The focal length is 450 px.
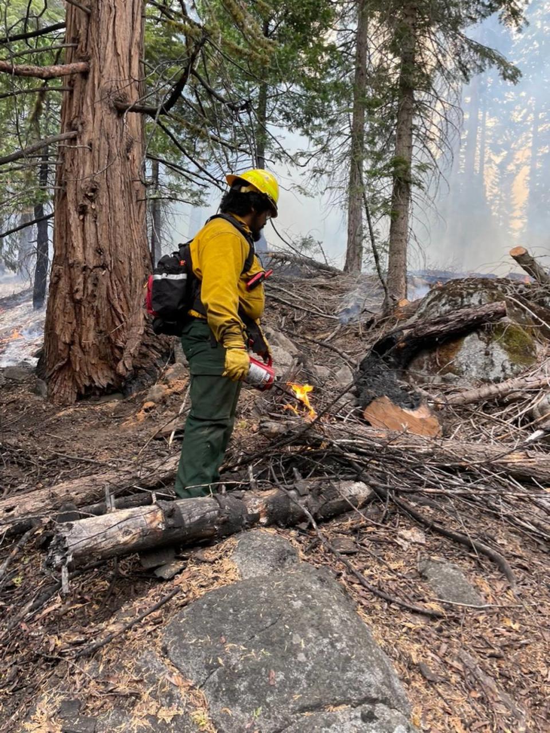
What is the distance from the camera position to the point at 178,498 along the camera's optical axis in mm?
2787

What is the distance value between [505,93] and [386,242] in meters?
14.8

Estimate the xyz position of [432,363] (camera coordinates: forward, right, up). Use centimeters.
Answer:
(512, 179, 3)

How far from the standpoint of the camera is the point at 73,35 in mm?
4812

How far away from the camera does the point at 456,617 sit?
81.7 inches

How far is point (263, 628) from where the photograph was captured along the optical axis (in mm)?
1852

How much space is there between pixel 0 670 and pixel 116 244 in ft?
13.0

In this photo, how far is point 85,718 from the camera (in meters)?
1.61

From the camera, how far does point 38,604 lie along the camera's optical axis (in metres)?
2.15

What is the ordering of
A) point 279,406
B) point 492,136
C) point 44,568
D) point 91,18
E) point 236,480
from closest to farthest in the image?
point 44,568
point 236,480
point 279,406
point 91,18
point 492,136

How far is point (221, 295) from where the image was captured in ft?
8.62

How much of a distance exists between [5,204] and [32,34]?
5.52 ft

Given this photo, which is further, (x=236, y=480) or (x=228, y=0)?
(x=228, y=0)

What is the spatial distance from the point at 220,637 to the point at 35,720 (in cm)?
69

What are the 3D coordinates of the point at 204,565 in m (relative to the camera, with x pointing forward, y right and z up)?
(2.31, -0.36, -1.02)

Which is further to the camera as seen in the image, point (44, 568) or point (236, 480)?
point (236, 480)

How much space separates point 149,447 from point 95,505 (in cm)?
120

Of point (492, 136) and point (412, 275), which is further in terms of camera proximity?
point (492, 136)

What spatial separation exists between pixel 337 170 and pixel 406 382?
259 inches

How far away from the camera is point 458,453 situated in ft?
10.5

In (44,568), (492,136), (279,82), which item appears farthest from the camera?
(492,136)

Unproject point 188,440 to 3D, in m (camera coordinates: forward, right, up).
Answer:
(2.84, -0.54, -0.47)

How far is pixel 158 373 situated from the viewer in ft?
16.7
